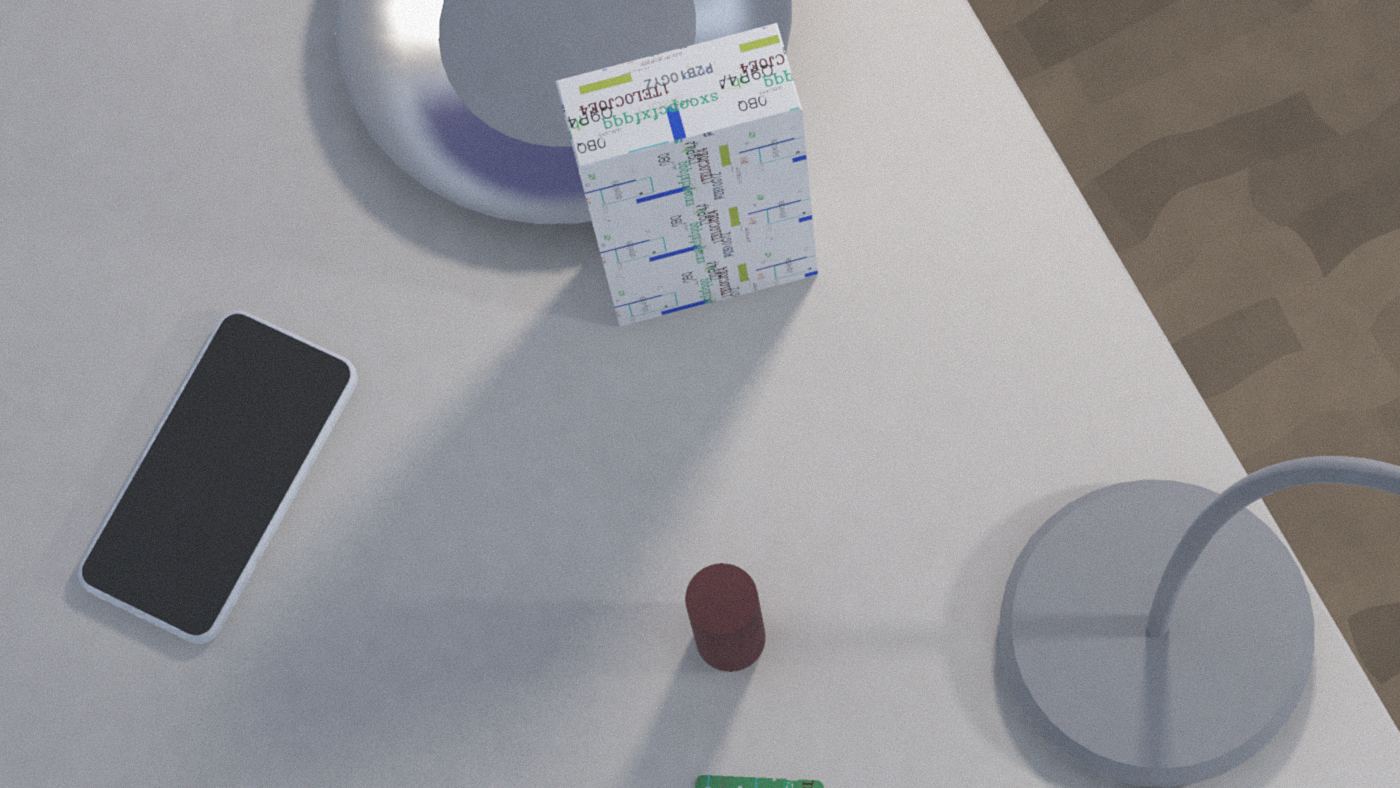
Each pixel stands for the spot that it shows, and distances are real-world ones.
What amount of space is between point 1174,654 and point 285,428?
39.4 cm

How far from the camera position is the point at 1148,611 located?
142.6 cm

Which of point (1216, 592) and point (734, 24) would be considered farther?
point (734, 24)

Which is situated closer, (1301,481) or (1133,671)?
(1301,481)

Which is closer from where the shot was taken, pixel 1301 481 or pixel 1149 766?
pixel 1301 481

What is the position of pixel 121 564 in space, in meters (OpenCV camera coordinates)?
(-0.249, 0.073, 1.473)

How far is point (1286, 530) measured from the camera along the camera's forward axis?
7.330ft

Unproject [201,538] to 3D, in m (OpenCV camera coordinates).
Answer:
(-0.215, 0.062, 1.475)

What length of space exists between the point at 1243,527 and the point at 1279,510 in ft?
2.685

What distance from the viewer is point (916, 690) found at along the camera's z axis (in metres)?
1.440

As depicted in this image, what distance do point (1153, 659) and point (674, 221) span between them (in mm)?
269

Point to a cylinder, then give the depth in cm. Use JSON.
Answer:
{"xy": [725, 617], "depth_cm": 139.2}

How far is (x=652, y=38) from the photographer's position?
1.542m

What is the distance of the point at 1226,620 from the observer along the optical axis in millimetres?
1422

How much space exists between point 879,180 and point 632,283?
0.132m

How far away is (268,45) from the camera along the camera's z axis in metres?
1.558

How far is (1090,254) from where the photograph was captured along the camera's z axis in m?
1.498

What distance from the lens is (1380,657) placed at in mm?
2203

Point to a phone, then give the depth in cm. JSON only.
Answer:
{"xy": [218, 477], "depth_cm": 148.3}
